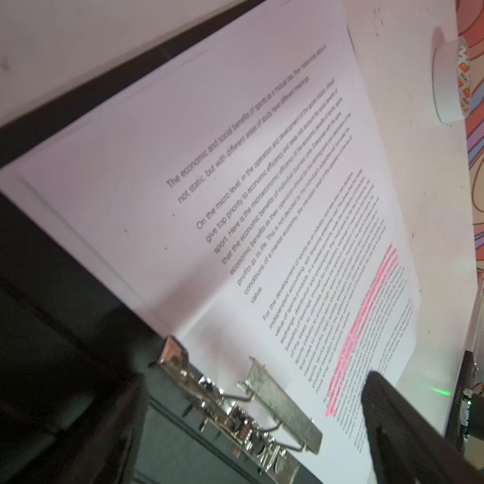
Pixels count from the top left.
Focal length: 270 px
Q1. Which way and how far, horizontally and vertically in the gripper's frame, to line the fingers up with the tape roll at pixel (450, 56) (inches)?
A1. 10 in right, 5 in up.

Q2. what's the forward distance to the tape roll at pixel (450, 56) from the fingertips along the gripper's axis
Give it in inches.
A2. 13 in.

